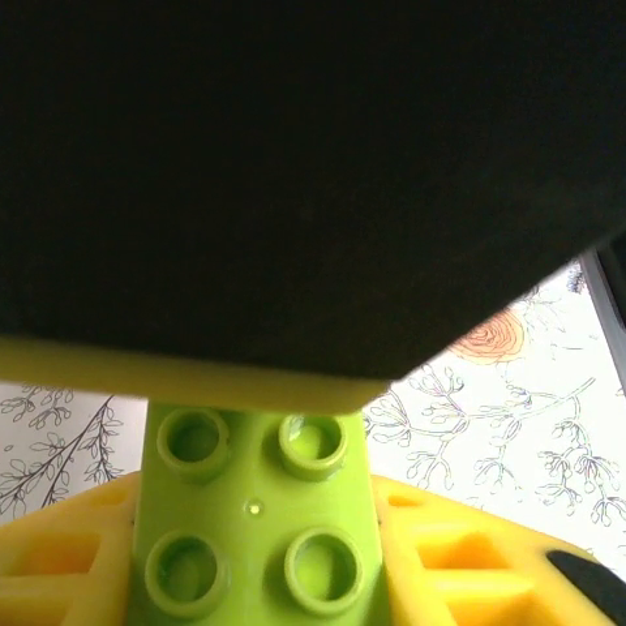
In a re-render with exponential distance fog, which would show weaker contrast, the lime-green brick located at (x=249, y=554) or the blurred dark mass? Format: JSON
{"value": "the lime-green brick"}

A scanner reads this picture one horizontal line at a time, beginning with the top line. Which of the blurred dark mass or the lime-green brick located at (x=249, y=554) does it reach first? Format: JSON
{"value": "the blurred dark mass"}

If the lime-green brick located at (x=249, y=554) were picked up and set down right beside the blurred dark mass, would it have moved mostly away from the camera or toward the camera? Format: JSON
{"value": "toward the camera"}

